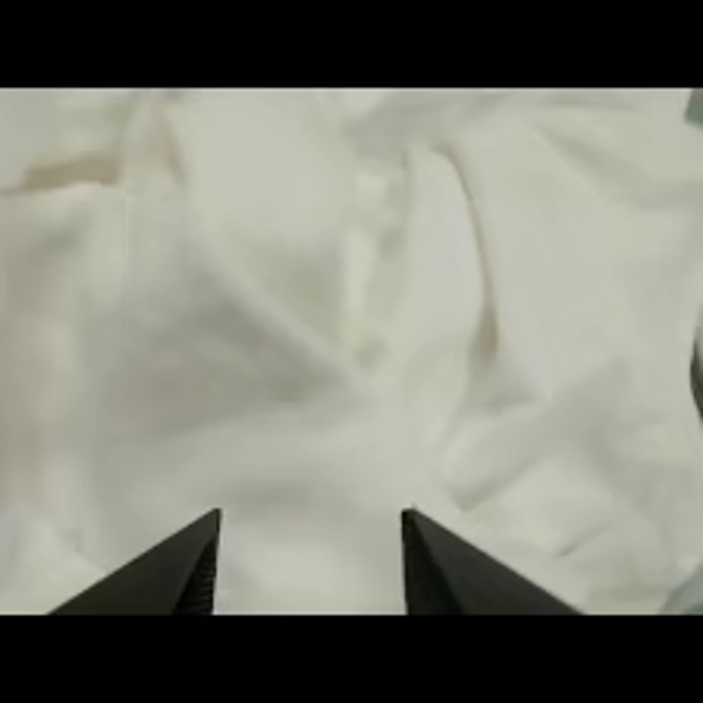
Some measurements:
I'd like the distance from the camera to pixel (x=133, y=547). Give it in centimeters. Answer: Maybe 27.4 centimeters.
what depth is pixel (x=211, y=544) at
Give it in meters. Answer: Pixel (x=211, y=544) sits about 0.175 meters away.
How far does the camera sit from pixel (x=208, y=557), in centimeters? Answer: 17.4 centimeters from the camera.
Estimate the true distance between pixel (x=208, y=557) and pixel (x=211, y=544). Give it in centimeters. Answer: About 0.3 centimeters.
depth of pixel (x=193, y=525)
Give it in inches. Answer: The camera is 7.1 inches from pixel (x=193, y=525).
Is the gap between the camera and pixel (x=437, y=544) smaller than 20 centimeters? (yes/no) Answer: yes
